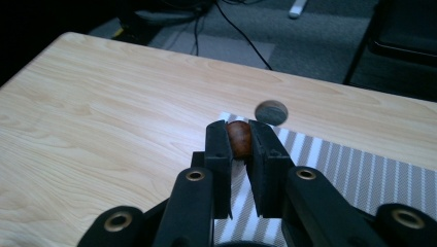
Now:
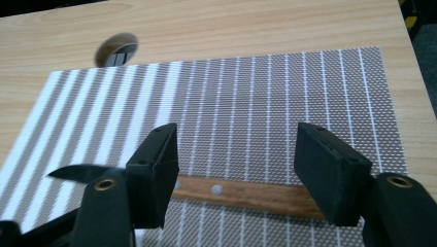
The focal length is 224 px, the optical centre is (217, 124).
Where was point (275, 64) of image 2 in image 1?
[389, 165]
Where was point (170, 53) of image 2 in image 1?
[312, 129]
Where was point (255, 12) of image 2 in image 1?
[376, 121]
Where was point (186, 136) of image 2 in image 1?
hidden
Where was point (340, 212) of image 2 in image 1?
on the gripper
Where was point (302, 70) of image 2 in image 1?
[408, 176]
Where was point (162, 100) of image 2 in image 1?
[307, 162]
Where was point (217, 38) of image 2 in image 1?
[348, 131]
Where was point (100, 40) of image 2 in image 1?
[258, 100]
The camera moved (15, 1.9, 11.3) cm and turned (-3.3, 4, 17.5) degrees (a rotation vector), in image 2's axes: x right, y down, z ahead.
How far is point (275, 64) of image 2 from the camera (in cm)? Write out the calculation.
Same point in image 1: (389, 165)
Lens distortion: small
With the camera's turn undone = (389, 165) rotated by (3.3, -4, -17.5) degrees = (367, 102)
Parallax in x = 367 - 275 = 92 px
Pixels from centre = 367 - 217 = 150 px
Depth = (focal length * move right - pixels from centre * move ahead) / parallax = (224 * 15 - 150 * 11.3) / 92 = (3360 - 1695) / 92 = 1665 / 92 = 18.1 cm
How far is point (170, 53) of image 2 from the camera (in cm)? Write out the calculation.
Same point in image 1: (312, 129)
Lens distortion: small
With the camera's turn undone = (312, 129) rotated by (3.3, -4, -17.5) degrees = (290, 90)
Parallax in x = 290 - 170 = 120 px
Pixels from centre = 290 - 217 = 73 px
Depth = (focal length * move right - pixels from centre * move ahead) / parallax = (224 * 15 - 73 * 11.3) / 120 = (3360 - 824.9) / 120 = 2535.1 / 120 = 21.1 cm
